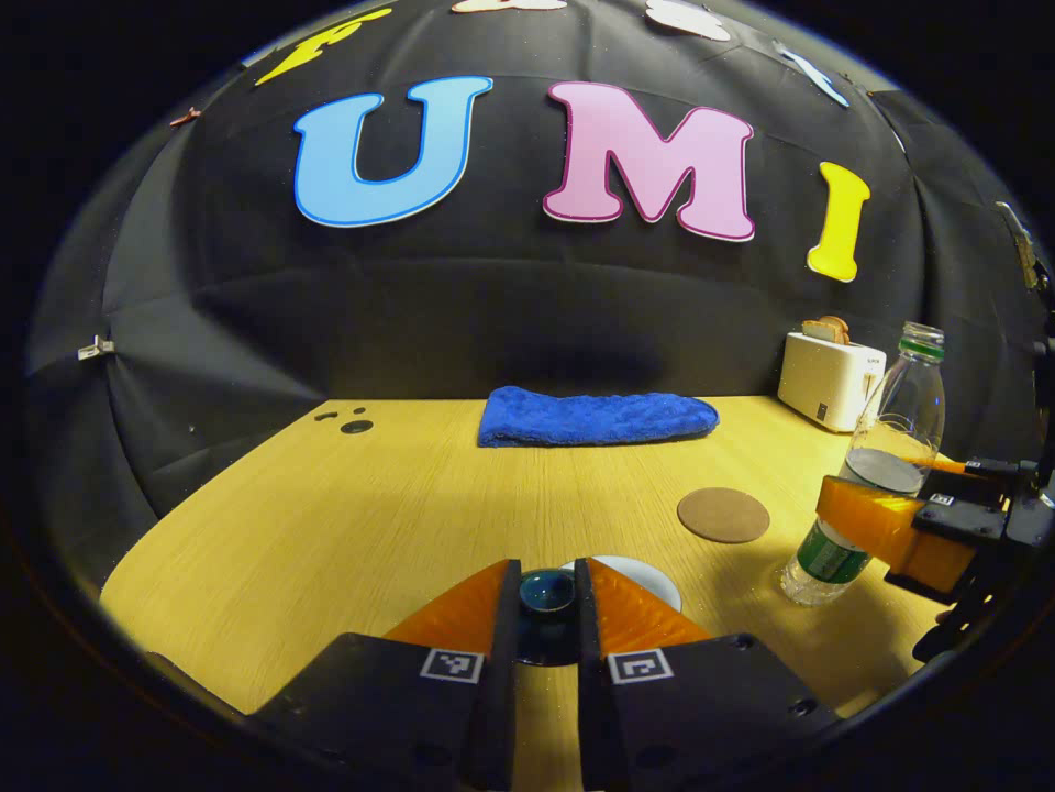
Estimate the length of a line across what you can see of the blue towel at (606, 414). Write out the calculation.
Physical span ≈ 34.3 cm
Opposite edges: (482, 417), (716, 412)
Apparent span = √((716 - 482)² + (417 - 412)²) = 234 px
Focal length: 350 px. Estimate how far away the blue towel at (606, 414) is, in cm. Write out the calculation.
Distance from the camera = focal length × physical span / apparent span = 350 × 34.3 / 234 = 51.3 cm
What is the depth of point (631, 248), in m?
0.478
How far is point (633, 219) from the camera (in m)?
0.455
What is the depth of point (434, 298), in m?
0.513
